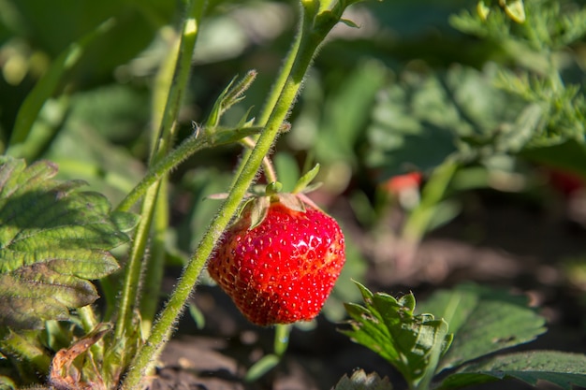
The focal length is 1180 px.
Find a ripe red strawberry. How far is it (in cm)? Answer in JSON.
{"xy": [279, 261], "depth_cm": 27.8}
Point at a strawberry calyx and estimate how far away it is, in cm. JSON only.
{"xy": [277, 195], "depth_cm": 28.2}
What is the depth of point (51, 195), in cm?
28.4
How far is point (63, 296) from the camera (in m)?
0.270
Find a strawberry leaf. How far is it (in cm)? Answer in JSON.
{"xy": [483, 321], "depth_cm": 33.2}
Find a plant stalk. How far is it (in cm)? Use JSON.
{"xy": [429, 201], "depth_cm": 45.3}
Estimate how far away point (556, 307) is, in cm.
41.6
